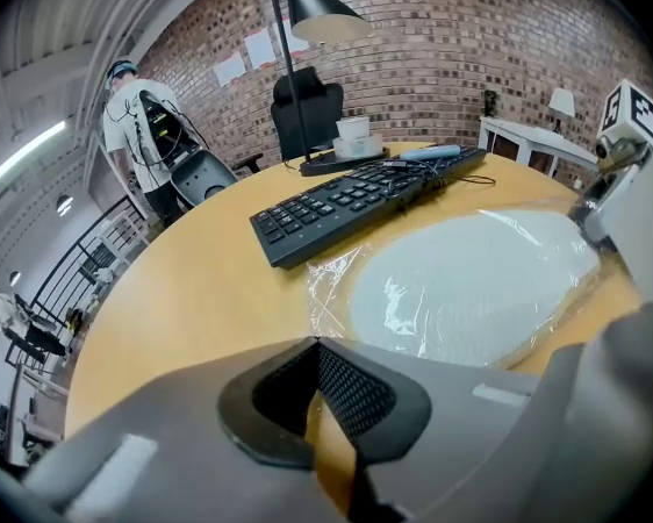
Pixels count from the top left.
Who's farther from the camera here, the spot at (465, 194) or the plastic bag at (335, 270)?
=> the spot at (465, 194)
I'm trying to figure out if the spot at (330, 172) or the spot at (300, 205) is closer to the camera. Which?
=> the spot at (300, 205)
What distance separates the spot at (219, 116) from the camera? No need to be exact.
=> 122 centimetres
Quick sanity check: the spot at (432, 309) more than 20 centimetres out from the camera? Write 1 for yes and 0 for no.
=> 0
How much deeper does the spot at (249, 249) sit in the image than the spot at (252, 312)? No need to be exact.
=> 6 centimetres
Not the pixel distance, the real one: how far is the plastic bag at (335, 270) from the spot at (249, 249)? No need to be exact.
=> 12 centimetres
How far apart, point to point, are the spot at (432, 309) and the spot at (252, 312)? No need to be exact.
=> 14 centimetres
